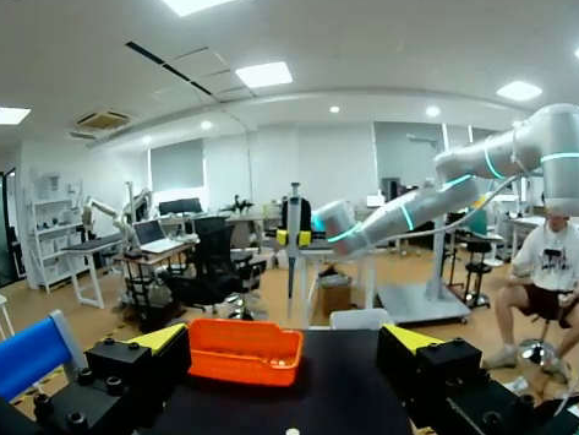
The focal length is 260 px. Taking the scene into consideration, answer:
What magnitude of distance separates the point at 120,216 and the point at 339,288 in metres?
2.40

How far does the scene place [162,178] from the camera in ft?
18.93

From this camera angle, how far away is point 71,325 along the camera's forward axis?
1.88 metres

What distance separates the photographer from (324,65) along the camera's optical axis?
2687mm

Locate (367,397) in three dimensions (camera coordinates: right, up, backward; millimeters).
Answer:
(165, -365, -422)

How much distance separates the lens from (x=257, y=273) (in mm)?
2161

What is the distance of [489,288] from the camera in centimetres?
237.3

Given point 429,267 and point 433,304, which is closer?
point 433,304

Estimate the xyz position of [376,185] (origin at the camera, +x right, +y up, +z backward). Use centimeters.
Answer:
(177.9, 66.4, -510.4)

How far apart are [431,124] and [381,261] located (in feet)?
11.05

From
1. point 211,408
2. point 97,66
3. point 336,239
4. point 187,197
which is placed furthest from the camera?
point 187,197

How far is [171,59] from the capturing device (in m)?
2.10

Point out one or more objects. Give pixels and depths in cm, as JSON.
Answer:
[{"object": "white stopper", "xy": [294, 434], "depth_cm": 32.0}, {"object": "orange bin", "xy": [246, 351], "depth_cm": 61.7}]

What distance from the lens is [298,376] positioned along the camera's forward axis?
51.2 cm

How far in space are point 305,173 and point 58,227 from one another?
486.1 centimetres

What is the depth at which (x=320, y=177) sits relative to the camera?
5182 millimetres

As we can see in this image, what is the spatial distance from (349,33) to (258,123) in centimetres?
315.1

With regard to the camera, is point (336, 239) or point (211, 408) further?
point (336, 239)
